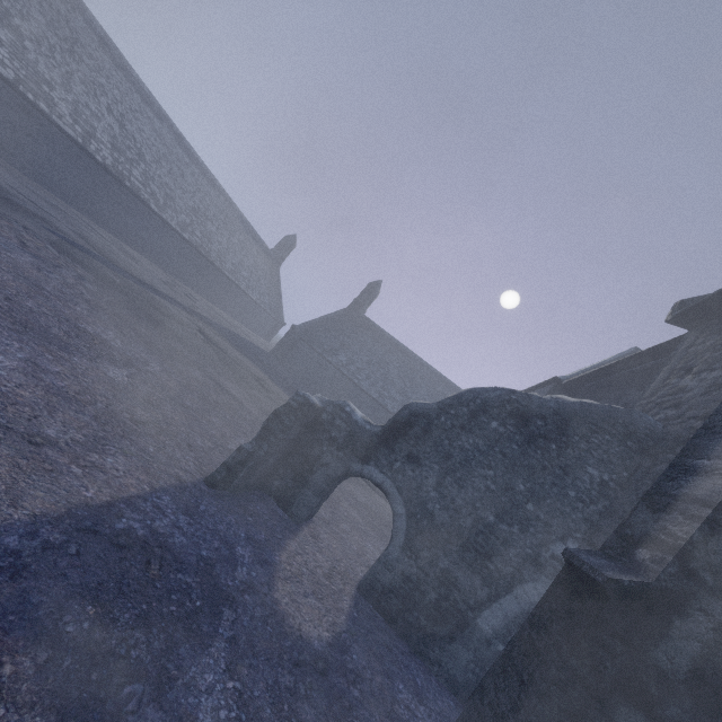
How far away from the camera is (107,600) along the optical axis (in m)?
2.47

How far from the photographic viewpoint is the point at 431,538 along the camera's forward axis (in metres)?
5.23

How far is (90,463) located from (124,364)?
3184 millimetres

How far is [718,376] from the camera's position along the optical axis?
4777mm

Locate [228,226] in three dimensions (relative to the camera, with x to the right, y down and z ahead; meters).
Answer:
(-12.78, -13.00, 34.81)

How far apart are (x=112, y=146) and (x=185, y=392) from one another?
21.6 m

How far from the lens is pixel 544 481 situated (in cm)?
513

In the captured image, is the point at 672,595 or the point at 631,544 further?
the point at 631,544

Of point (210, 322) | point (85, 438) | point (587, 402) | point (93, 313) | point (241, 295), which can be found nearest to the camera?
point (85, 438)

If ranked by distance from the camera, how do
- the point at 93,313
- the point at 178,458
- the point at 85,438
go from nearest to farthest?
the point at 85,438 < the point at 178,458 < the point at 93,313

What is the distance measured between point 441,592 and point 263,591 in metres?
2.62

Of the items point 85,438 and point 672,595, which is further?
point 85,438

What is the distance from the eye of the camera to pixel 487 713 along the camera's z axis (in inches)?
85.7

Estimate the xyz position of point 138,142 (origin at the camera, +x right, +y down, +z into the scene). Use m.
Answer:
(-14.36, -14.07, 23.27)

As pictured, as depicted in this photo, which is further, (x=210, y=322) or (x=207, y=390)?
(x=210, y=322)

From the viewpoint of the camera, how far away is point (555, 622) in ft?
7.20

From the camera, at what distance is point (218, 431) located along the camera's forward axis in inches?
263

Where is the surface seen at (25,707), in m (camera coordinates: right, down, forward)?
(-1.61, 1.66, 1.73)

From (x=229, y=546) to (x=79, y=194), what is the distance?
955 inches

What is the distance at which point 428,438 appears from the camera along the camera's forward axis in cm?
562

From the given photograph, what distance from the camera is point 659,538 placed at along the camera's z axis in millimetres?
2113

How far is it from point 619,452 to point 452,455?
7.45 feet

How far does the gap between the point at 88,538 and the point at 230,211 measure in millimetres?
38569
